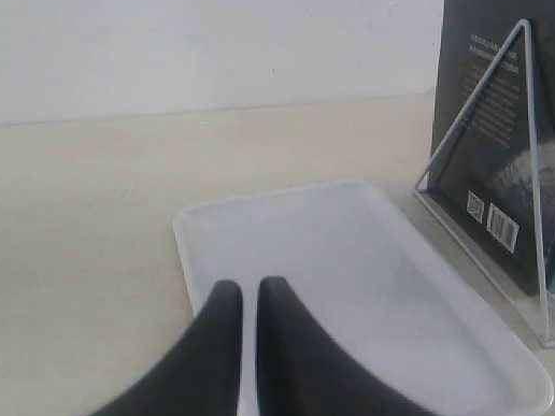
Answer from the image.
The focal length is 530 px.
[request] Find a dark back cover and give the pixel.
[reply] column 494, row 147
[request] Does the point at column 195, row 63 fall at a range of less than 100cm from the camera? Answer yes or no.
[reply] Yes
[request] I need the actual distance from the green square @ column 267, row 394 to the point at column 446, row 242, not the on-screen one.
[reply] No green square visible
